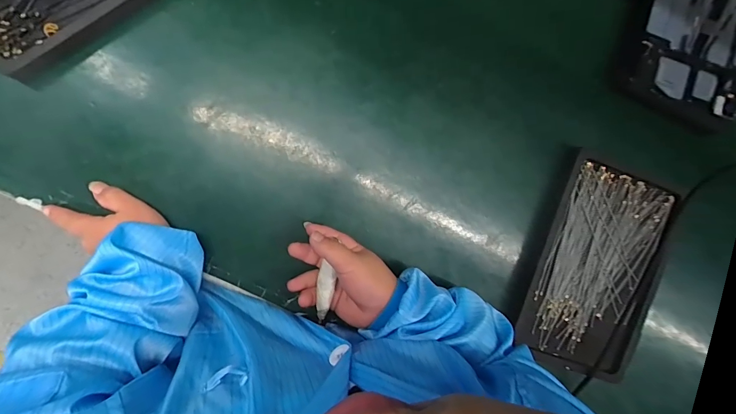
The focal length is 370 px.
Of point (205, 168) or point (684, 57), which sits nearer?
point (205, 168)

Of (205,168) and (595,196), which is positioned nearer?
(205,168)

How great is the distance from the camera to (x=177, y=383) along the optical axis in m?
0.244

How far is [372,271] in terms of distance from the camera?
1.171 feet

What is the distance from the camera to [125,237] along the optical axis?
1.056ft

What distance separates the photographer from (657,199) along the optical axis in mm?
442

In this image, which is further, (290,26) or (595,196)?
(595,196)

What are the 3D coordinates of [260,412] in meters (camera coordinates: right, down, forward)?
(-0.068, 0.129, 0.234)

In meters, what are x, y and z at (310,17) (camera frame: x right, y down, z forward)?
(-0.061, -0.201, 0.395)

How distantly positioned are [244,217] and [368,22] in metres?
0.249

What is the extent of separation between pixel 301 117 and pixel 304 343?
228mm

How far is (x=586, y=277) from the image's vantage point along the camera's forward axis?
437 millimetres

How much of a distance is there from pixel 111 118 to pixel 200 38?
0.390ft

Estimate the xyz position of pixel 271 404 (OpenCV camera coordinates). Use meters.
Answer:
(-0.062, 0.128, 0.241)

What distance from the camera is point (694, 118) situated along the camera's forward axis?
0.447 metres

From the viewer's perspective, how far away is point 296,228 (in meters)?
0.402

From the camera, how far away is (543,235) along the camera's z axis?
1.426 ft

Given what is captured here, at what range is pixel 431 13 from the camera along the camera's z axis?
0.405 metres

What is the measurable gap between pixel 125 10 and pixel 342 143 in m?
0.243

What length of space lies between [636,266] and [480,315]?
22.6 centimetres

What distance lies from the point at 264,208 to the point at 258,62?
0.502 ft
